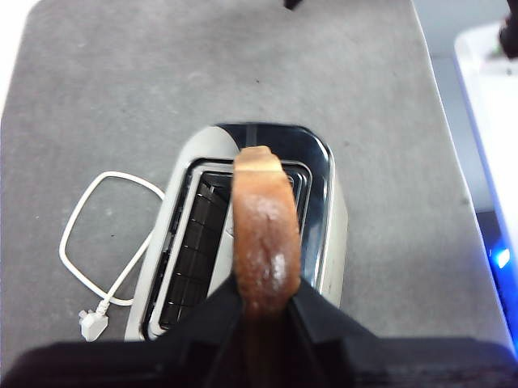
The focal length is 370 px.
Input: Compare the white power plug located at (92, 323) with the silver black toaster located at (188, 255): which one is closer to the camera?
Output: The silver black toaster.
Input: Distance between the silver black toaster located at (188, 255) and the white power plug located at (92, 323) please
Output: 26.1cm.
